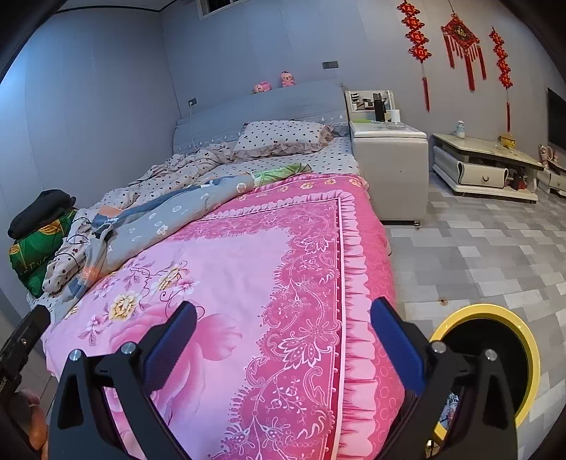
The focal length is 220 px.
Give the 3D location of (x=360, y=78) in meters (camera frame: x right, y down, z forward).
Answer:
(0.786, -1.649, 1.635)

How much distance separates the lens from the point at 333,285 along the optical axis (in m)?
0.356

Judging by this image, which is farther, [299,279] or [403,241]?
[403,241]

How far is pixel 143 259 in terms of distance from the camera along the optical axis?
2.000 feet

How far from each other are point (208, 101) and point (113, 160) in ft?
4.418

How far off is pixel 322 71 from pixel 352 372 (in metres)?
2.428

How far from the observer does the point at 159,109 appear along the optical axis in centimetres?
195.2

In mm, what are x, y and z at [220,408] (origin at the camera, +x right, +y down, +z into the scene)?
(-78, 208, 204)

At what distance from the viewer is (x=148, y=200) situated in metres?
1.156

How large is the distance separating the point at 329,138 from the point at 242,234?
1428mm

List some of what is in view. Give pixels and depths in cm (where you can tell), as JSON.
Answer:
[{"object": "white nightstand", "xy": [389, 156], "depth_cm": 104.8}, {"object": "yellow-rimmed black trash bin", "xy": [512, 342]}, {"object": "dotted pillow", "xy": [283, 136], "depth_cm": 156.1}, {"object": "low TV cabinet", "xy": [485, 166]}]

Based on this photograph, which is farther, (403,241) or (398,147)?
(403,241)

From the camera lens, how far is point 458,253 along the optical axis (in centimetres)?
94.5

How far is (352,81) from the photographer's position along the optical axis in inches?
66.40

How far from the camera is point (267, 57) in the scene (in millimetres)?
1716

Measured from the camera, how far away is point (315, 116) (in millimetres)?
1704

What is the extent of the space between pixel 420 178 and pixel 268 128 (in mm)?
1260

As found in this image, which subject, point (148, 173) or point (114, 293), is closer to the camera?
point (114, 293)
